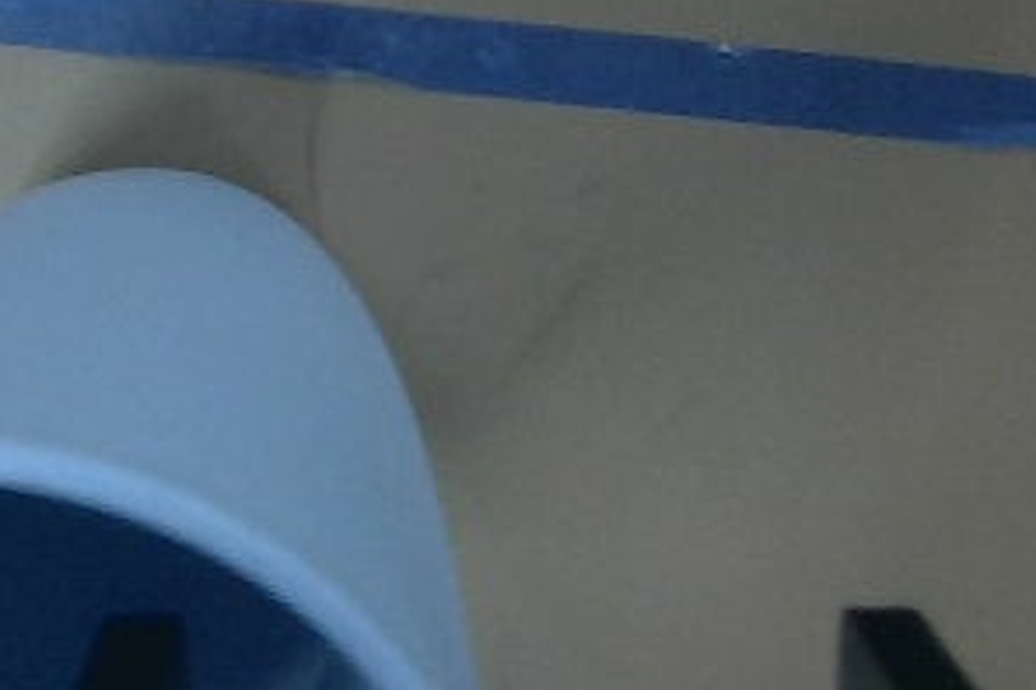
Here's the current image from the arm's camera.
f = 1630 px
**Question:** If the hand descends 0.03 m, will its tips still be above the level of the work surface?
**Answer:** yep

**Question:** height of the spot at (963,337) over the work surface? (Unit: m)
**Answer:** Measured up from the work surface, the spot at (963,337) is at 0.000 m.

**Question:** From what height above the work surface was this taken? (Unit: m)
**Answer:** The camera is 0.197 m above the work surface.

